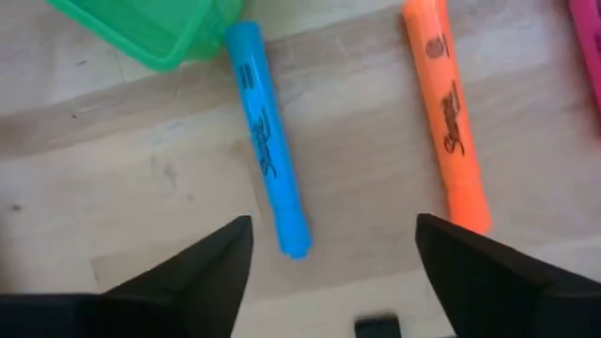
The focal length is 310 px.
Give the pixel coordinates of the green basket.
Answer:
(151, 29)

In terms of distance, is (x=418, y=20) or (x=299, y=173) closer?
(x=418, y=20)

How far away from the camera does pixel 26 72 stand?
0.589 ft

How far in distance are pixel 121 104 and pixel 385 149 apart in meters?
0.152

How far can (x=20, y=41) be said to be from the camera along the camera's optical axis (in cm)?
17.7

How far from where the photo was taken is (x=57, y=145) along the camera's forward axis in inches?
7.23

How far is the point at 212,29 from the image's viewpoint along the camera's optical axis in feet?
0.433

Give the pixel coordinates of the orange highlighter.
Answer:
[450, 141]

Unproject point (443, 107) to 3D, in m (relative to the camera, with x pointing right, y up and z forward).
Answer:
(0.068, 0.031, 0.145)

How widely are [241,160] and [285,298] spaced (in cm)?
8.5

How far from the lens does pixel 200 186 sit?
176 mm

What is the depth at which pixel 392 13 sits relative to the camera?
0.500 feet

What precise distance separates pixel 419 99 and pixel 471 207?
0.060m

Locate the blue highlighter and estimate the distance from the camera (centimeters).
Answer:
(268, 151), 15.7 centimeters

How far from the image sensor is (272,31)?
0.160 meters

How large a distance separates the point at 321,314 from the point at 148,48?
0.529ft

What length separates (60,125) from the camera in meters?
0.182

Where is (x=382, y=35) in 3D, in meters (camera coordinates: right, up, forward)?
(0.041, 0.070, 0.154)
